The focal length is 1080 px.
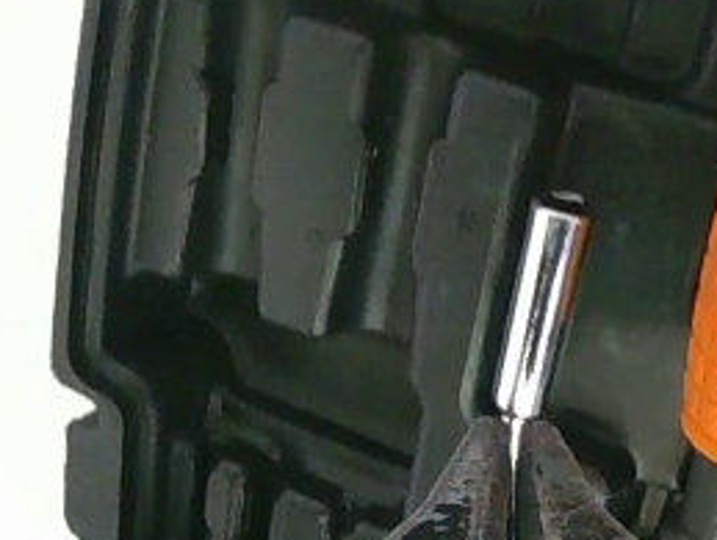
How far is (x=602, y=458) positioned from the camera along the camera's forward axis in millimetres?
155

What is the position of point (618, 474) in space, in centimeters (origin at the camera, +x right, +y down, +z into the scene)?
(3.8, 3.0, 15.5)

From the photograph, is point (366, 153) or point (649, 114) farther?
point (366, 153)

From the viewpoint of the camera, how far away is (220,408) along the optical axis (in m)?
0.198

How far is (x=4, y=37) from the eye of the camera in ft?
0.770

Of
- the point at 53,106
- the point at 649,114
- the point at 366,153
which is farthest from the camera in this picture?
the point at 53,106

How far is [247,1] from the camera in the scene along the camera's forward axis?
16.6 centimetres

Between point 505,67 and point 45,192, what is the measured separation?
12.8cm

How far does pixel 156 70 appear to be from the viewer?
0.576 ft

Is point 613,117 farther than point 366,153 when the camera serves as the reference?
No

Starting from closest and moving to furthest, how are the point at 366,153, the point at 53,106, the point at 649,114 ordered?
the point at 649,114, the point at 366,153, the point at 53,106

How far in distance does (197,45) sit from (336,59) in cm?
2.4

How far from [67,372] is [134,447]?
0.68 inches

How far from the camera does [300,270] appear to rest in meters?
0.174

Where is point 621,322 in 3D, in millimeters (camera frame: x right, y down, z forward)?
(37, 7, 149)

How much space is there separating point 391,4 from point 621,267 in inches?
1.94

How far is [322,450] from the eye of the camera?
19.1cm

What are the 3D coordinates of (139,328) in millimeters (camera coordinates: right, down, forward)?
(-37, 10, 195)

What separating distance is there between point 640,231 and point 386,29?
4.7 centimetres

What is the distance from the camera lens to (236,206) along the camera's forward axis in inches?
7.08

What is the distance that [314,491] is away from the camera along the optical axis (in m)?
0.191

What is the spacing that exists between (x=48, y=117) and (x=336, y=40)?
0.097 m
